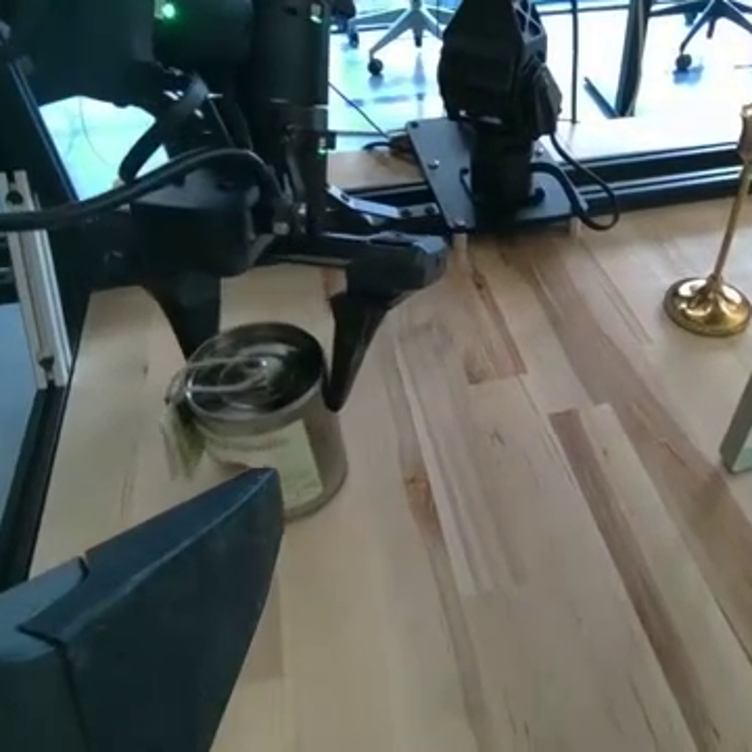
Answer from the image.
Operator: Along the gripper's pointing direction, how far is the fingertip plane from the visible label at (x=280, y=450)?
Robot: Roughly 224mm.
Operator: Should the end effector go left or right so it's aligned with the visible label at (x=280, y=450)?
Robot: Left.
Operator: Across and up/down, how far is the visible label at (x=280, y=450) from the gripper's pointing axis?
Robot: Left: 115mm, down: 107mm.
